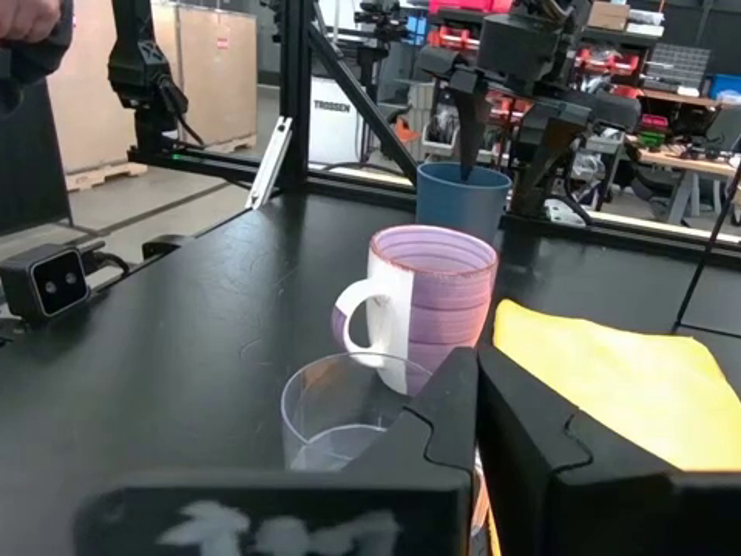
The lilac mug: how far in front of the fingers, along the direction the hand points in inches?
approximately 7.3 inches
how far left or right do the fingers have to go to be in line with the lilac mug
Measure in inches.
left by 0.4 inches
